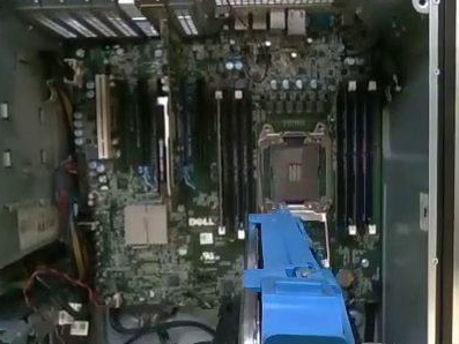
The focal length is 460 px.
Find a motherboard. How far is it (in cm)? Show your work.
Position in the image: (201, 133)
Endpoints: (222, 32), (234, 292)
Apparent span = √((234 − 222)² + (292 − 32)²) = 260 px
True span ≈ 27.9 cm
Distance from the camera = focal length × true span ÷ apparent span = 460 × 27.9 ÷ 260 = 49.4 cm
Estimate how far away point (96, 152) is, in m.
0.484
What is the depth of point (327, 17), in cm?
46.6
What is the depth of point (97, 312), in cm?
50.8
